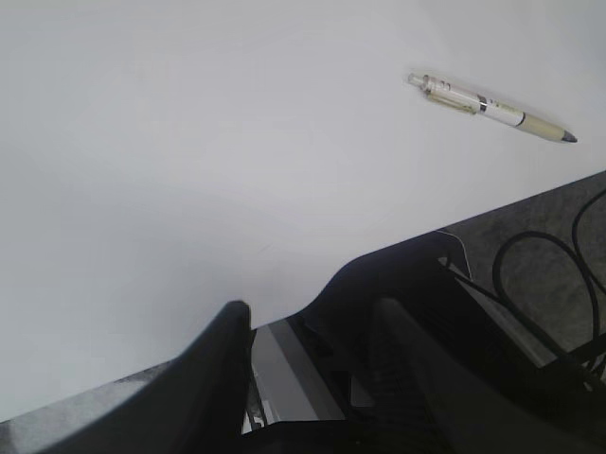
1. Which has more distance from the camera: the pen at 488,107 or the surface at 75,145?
The pen at 488,107 lies farther out.
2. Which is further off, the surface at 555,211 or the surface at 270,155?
That would be the surface at 555,211.
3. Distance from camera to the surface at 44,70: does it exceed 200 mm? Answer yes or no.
yes
